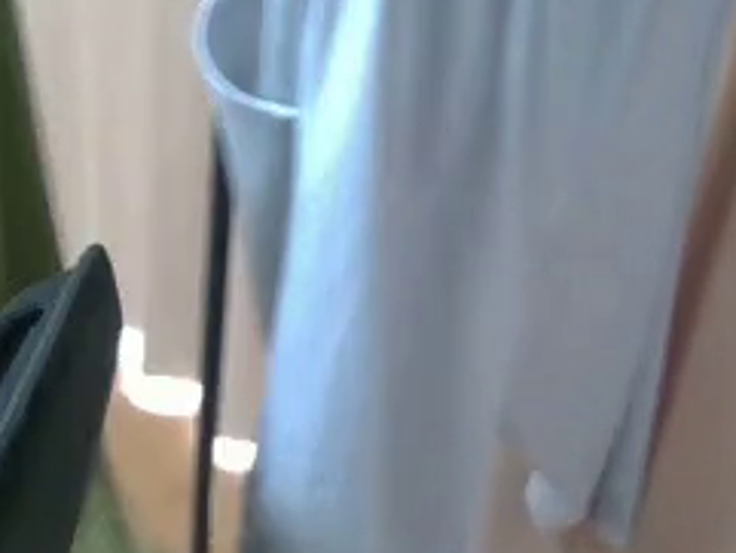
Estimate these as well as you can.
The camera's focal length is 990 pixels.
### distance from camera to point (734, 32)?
I'd estimate 71.5 centimetres.

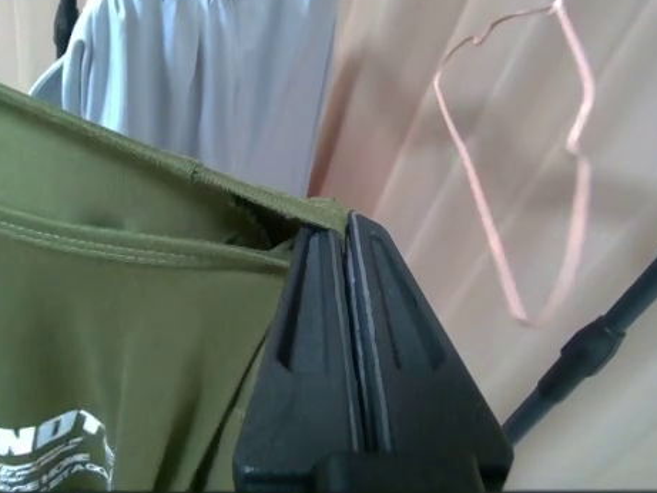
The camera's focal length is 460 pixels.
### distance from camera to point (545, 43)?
I'd estimate 56.3 centimetres.

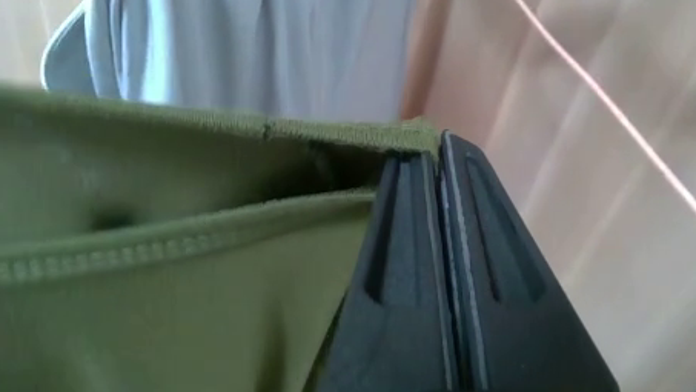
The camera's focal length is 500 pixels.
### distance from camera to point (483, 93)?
I'd estimate 63.2 centimetres.

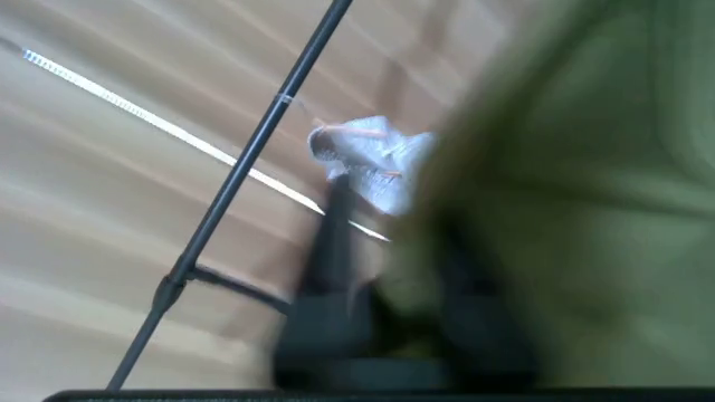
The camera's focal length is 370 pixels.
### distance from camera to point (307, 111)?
I'd estimate 79.6 centimetres.

